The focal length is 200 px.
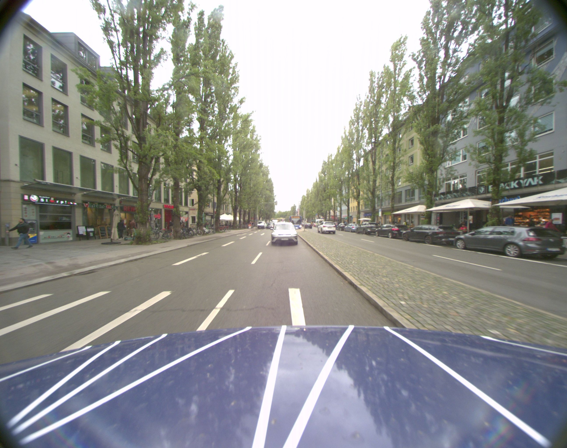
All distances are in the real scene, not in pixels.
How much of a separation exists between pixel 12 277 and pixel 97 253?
4890 mm

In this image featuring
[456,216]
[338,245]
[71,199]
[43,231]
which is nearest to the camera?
[338,245]

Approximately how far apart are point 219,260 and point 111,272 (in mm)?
3841

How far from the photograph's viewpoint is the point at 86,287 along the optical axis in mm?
5599

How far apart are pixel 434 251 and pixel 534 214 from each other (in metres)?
19.1

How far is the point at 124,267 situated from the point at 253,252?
18.8ft

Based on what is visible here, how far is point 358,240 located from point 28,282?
17593mm

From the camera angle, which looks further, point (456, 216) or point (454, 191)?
point (456, 216)

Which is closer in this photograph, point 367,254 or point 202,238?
point 367,254

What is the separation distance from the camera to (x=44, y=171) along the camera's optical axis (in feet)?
47.2

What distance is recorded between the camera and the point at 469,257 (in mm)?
9221

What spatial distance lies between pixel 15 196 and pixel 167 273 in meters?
15.0

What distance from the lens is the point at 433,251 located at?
11.0 metres

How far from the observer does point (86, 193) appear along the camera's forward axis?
683 inches

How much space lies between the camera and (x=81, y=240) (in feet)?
55.3

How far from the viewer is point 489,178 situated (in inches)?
576

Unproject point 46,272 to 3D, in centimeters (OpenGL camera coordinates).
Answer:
(-838, -163, -700)

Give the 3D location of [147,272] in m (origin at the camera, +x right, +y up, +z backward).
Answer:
(-4.92, -1.64, -7.16)

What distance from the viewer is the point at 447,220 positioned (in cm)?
2766

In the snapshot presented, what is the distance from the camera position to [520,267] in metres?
7.39

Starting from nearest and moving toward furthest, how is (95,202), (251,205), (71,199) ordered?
1. (71,199)
2. (95,202)
3. (251,205)

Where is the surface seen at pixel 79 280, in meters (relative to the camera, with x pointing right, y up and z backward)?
(-6.66, -1.76, -6.46)

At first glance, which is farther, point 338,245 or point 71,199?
point 71,199
